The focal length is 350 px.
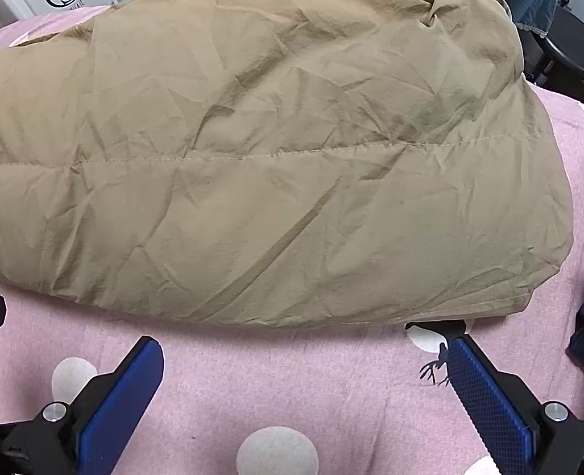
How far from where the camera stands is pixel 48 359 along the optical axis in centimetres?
29.4

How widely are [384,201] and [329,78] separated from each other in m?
0.09

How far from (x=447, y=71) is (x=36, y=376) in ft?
1.56

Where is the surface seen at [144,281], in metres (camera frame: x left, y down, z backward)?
(0.101, 0.030, -0.225)

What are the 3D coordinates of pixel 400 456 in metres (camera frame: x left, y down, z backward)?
(-0.095, 0.196, -0.258)

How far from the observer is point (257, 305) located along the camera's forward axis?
0.719 feet

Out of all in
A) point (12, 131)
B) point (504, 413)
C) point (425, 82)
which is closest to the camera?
point (504, 413)

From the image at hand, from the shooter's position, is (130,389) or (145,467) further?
(145,467)

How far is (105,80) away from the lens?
221 millimetres

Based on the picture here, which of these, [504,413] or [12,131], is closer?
[504,413]

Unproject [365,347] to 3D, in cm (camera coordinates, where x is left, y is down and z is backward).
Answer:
(-6.4, 9.7, -29.2)

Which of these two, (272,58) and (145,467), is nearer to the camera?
(272,58)

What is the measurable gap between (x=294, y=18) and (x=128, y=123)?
13.5 centimetres

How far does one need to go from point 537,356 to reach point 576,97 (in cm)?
110.3

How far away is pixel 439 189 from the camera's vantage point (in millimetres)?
205

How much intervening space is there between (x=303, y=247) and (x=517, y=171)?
0.16m

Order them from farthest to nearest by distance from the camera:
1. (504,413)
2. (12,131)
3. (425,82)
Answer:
(12,131), (425,82), (504,413)

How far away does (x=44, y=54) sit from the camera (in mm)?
251

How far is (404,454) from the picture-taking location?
258 mm

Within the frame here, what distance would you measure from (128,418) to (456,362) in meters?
0.11

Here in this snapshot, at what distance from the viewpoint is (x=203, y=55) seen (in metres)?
0.21

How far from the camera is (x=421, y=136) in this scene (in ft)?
0.68

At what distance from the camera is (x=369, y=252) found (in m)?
0.21
